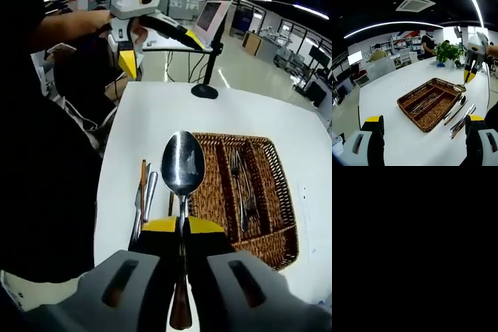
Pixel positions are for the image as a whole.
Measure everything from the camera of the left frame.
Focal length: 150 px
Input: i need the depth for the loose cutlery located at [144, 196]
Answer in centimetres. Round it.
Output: ~31 centimetres
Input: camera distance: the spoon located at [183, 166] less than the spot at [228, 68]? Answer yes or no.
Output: yes
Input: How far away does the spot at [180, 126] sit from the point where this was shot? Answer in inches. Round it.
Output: ~16 inches
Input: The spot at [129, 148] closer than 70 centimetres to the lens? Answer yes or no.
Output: yes
